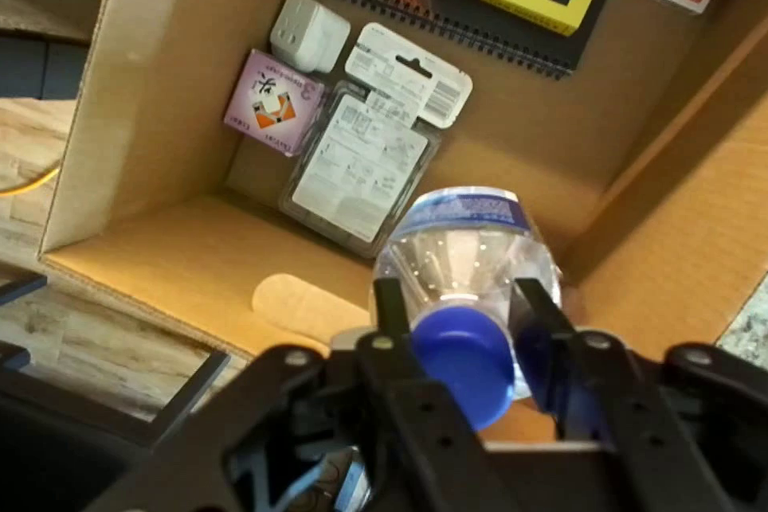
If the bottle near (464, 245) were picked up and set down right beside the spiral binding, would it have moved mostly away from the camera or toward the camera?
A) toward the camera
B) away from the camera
B)
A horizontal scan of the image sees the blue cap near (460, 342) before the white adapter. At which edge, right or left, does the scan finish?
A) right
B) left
B)
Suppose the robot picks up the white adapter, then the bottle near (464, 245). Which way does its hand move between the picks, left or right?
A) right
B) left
A)
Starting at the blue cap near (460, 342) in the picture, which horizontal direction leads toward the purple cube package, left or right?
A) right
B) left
B)
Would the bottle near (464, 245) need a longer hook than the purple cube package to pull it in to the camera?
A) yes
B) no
B)
